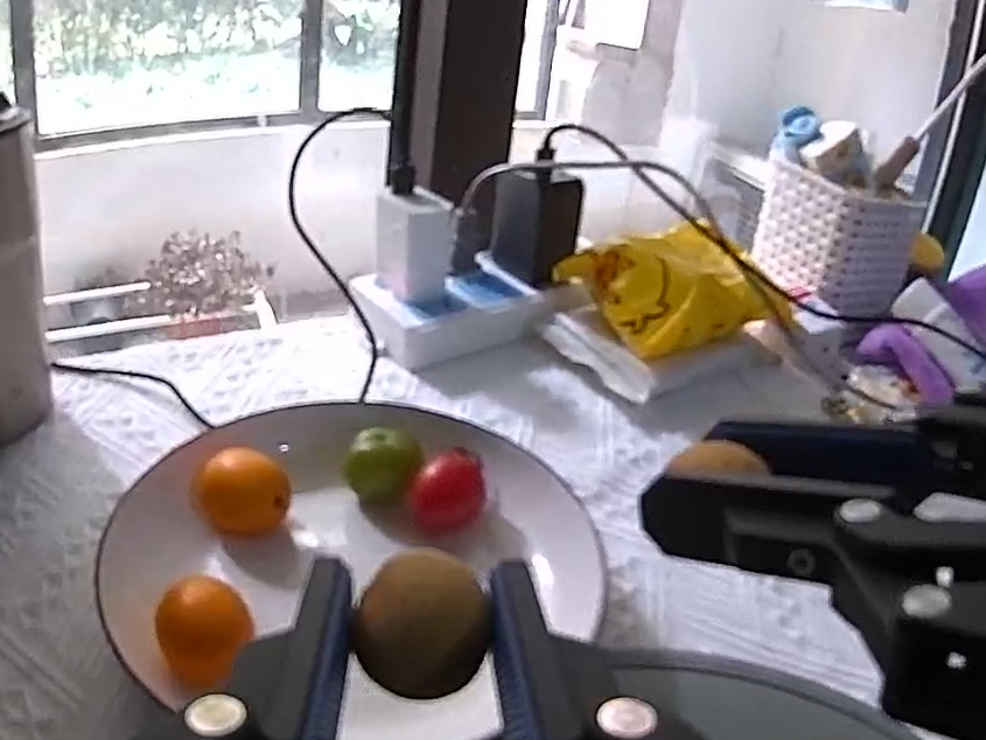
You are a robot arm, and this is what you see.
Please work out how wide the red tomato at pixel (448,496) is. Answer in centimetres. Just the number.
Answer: 3.2
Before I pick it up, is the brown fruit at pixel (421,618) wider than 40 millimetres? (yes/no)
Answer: No
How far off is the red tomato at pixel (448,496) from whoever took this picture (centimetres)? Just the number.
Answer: 26.8
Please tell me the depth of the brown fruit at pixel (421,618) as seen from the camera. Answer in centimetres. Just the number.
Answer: 10.9
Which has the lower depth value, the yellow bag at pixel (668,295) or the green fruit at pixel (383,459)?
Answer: green fruit
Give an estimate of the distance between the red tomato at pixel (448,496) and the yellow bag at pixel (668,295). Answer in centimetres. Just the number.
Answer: 18.5
